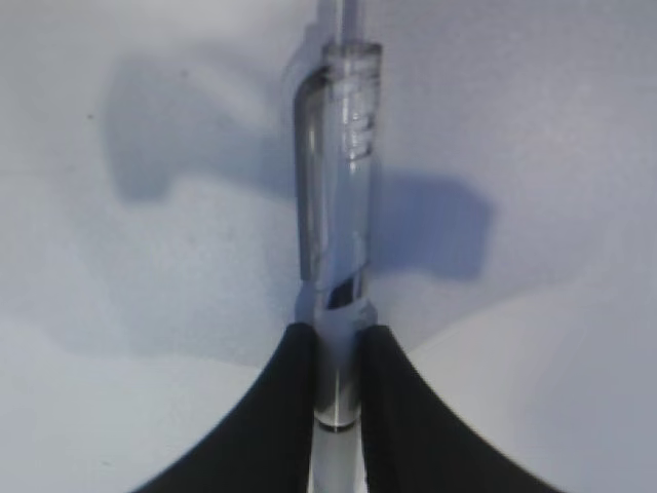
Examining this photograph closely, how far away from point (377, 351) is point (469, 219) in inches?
1.32

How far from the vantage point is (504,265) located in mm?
111

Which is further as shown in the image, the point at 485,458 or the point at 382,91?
the point at 382,91

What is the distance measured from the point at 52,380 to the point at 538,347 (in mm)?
119

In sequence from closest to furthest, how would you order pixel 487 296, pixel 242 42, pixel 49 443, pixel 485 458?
pixel 485 458 < pixel 242 42 < pixel 487 296 < pixel 49 443

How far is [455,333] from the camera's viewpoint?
0.394 feet

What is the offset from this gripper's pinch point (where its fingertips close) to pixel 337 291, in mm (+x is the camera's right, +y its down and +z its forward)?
(-1, -18, -9)

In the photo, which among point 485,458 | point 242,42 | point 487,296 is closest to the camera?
point 485,458

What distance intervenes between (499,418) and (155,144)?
0.11 meters

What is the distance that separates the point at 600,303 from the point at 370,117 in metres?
0.07

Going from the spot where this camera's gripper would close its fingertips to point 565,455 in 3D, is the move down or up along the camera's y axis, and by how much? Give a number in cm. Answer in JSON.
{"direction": "down", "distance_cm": 3.0}

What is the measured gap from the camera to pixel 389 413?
0.08m

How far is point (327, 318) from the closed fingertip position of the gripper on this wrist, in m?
0.01

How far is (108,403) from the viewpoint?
0.426 feet

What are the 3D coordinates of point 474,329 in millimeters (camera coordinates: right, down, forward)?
(34, 23, 119)

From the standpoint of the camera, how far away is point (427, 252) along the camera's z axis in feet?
0.36

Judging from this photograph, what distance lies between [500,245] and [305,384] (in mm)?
51

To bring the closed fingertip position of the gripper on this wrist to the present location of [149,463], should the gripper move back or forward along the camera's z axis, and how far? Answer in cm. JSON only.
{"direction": "forward", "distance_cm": 2.0}

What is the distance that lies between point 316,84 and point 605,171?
60 mm

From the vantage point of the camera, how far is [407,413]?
0.08 meters

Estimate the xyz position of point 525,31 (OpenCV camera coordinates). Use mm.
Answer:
(35, -35, 90)

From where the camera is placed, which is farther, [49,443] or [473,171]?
[49,443]

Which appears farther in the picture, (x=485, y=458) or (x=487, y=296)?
(x=487, y=296)

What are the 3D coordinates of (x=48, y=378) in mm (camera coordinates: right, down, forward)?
(-69, 37, 126)

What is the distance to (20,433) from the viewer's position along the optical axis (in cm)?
13.5

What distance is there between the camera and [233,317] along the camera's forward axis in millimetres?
118

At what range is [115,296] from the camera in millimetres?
115
